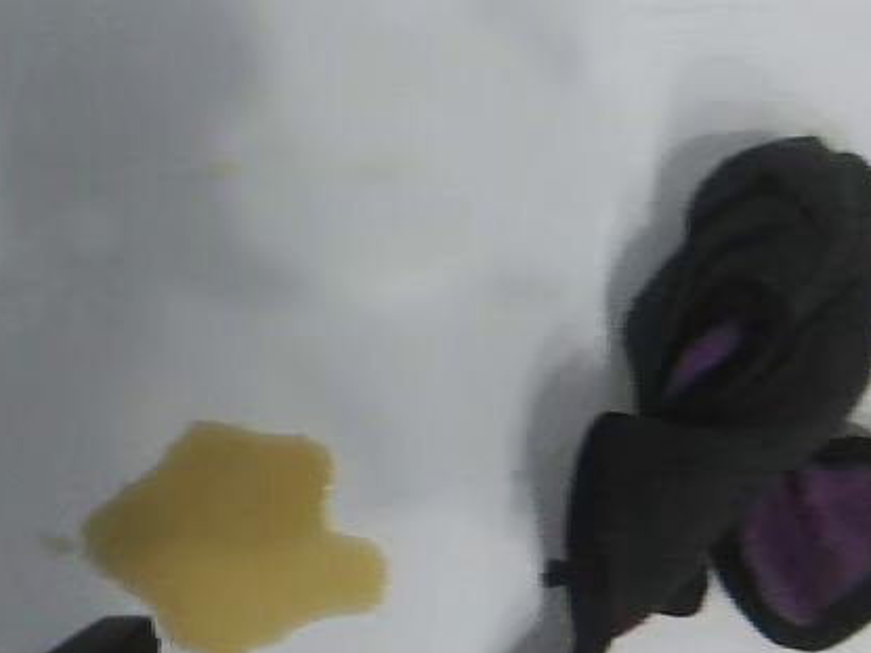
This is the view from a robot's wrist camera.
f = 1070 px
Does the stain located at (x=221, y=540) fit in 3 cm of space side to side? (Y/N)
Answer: N
